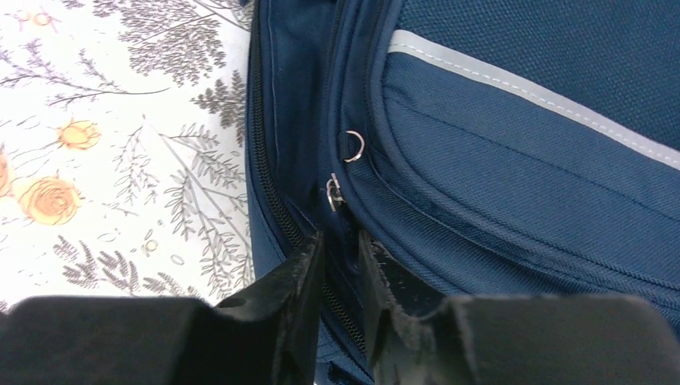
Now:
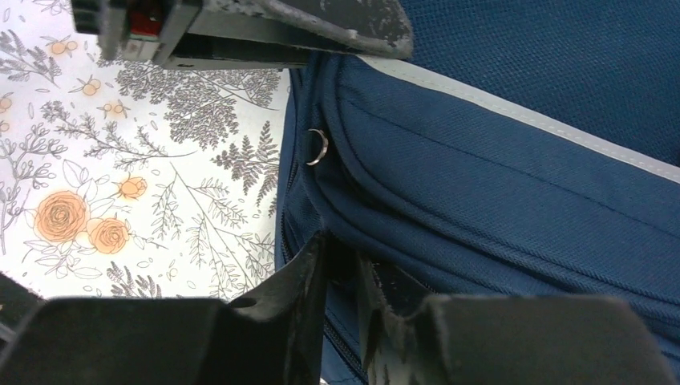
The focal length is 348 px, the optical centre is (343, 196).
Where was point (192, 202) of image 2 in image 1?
[170, 155]
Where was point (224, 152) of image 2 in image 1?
[209, 91]
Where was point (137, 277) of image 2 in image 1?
[100, 255]
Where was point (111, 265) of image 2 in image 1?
[58, 240]
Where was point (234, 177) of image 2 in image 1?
[224, 124]
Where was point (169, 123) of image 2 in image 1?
[126, 46]
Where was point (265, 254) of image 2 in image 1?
hidden
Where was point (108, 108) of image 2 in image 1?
[25, 17]
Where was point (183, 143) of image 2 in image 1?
[149, 75]
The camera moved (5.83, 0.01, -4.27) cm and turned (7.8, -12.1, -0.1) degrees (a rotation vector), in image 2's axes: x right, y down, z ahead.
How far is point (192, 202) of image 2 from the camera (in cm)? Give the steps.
Same point in image 1: (170, 155)
Lens distortion: small
Without the rotation = (170, 155) rotated by (-7.8, 12.1, 0.1) degrees = (255, 204)
Shift in x = 255 - 192 = 63 px
Pixels from centre = 255 - 343 = -88 px
Depth = (focal length · move right - pixels from centre · move ahead) / shift = (348 · 5.83 - (-88) · (-4.27)) / 63 = (2028.84 - 375.76) / 63 = 1653.08 / 63 = 26.2 cm
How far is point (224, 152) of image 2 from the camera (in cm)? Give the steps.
Same point in image 1: (209, 91)
Lens distortion: small
Without the rotation = (209, 91) rotated by (-7.8, 12.1, 0.1) degrees = (291, 145)
Shift in x = 291 - 224 = 67 px
Pixels from centre = 291 - 343 = -52 px
Depth = (focal length · move right - pixels from centre · move ahead) / shift = (348 · 5.83 - (-52) · (-4.27)) / 67 = (2028.84 - 222.04) / 67 = 1806.8 / 67 = 27.0 cm
